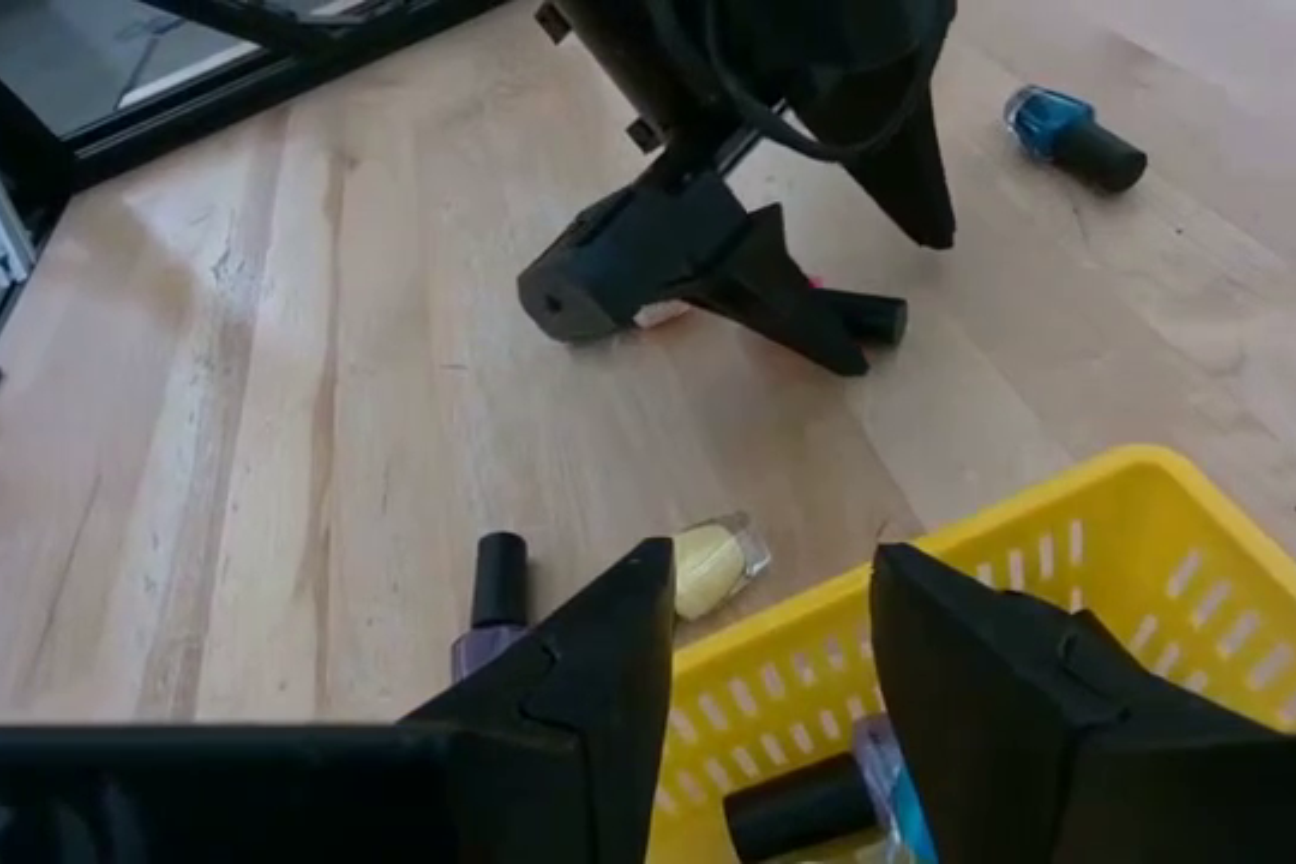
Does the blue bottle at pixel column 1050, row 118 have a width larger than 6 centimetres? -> no
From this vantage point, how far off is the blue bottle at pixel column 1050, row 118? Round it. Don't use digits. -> twenty-nine centimetres
